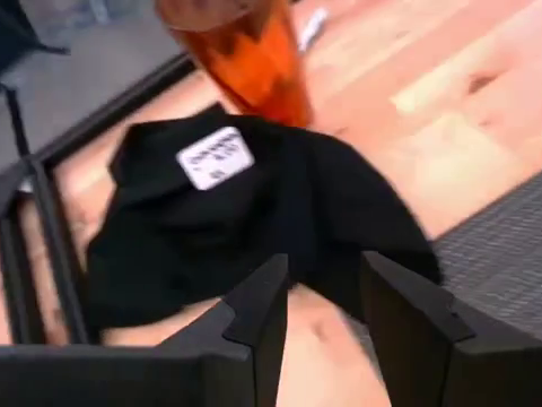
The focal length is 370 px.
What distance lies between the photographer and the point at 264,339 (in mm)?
64

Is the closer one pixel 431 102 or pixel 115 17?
pixel 431 102

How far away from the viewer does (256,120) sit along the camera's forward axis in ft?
0.99

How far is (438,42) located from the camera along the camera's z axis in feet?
1.16

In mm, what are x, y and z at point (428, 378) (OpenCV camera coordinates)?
(28, 31, 63)

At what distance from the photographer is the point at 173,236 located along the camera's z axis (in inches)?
12.33

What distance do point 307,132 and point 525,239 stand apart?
0.618ft

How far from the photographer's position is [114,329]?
0.35 metres

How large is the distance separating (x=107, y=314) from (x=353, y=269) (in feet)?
0.76

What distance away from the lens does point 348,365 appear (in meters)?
0.27

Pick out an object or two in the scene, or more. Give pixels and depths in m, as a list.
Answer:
- napkin (264, 204): 0.284 m

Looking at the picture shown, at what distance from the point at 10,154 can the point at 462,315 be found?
2.54 metres

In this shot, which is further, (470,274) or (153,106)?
(153,106)

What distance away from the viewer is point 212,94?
418 millimetres

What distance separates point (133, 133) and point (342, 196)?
0.19m

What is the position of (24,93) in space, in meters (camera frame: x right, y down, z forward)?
(-1.485, -0.664, 2.275)

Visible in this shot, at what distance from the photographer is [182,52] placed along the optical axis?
442 mm

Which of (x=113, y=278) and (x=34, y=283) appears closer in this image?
(x=113, y=278)
